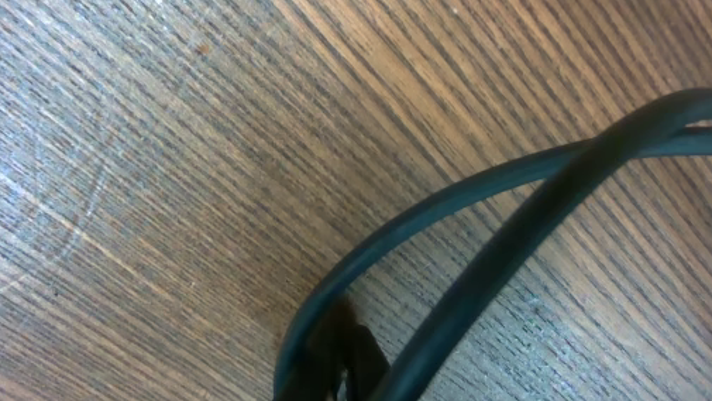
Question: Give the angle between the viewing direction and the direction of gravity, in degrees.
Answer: 17

